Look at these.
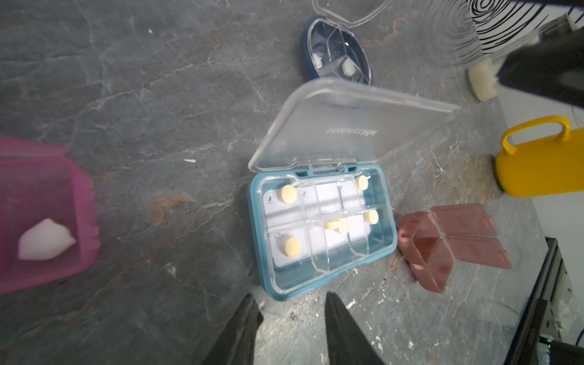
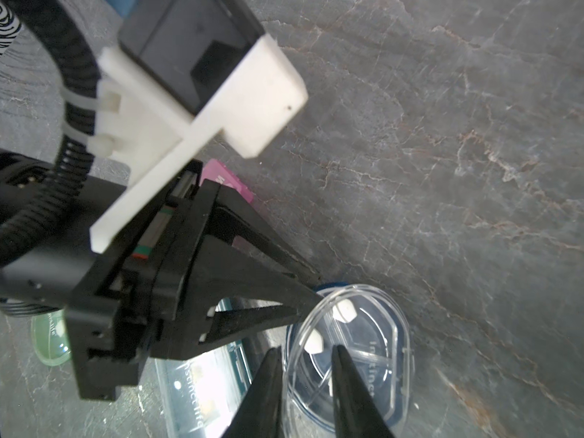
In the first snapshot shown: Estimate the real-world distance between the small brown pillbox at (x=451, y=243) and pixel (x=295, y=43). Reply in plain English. Close to 21.3 cm.
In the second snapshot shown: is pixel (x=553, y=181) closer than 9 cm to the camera Nope
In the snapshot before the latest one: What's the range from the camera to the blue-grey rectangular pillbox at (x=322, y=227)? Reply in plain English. About 14.1 cm from the camera.
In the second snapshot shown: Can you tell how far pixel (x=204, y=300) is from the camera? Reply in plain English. 10.1 cm or so.
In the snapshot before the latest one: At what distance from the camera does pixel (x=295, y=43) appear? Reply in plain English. The camera is 16.8 cm from pixel (x=295, y=43).
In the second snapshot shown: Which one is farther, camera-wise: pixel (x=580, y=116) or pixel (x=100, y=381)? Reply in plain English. Pixel (x=580, y=116) is further.
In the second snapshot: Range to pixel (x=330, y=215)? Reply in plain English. Its depth is about 17.4 cm.
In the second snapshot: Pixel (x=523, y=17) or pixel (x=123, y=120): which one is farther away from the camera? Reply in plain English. Looks like pixel (x=523, y=17).
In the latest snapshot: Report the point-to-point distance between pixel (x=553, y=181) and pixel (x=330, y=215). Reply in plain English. Roughly 12.8 cm.
